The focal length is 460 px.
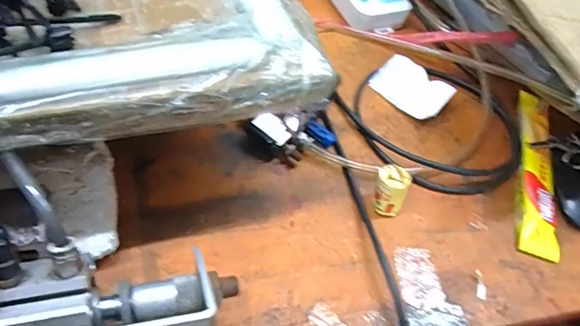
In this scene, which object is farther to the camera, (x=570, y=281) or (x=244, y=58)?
(x=570, y=281)

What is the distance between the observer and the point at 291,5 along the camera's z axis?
0.340 meters

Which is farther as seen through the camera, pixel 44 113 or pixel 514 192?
pixel 514 192

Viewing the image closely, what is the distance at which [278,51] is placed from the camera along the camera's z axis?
29.9 centimetres

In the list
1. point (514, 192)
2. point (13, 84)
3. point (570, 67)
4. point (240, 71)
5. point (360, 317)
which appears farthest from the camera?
point (514, 192)

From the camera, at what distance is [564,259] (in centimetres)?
42.4

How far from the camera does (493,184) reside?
0.457 meters

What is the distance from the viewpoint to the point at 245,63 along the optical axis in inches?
11.30

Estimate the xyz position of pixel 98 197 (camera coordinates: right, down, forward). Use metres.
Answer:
(-0.147, 0.026, 0.331)

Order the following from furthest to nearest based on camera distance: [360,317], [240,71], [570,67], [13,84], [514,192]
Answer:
1. [514,192]
2. [570,67]
3. [360,317]
4. [240,71]
5. [13,84]

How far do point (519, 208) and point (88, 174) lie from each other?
37.5cm

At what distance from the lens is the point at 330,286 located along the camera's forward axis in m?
0.367

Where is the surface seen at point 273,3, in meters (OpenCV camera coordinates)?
(-0.013, -0.112, 0.326)

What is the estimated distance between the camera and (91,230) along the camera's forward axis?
1.059 feet

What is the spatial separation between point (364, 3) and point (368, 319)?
369 millimetres

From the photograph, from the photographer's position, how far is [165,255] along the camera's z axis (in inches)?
13.89

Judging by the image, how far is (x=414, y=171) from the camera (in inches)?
17.35

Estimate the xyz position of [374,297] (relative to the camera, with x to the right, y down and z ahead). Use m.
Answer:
(0.064, 0.106, 0.368)

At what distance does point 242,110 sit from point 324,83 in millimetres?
61

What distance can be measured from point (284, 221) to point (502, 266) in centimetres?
18.6

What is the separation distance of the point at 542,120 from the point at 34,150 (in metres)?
0.492

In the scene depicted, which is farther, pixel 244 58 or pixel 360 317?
pixel 360 317

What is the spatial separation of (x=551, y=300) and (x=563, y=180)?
12.8 cm
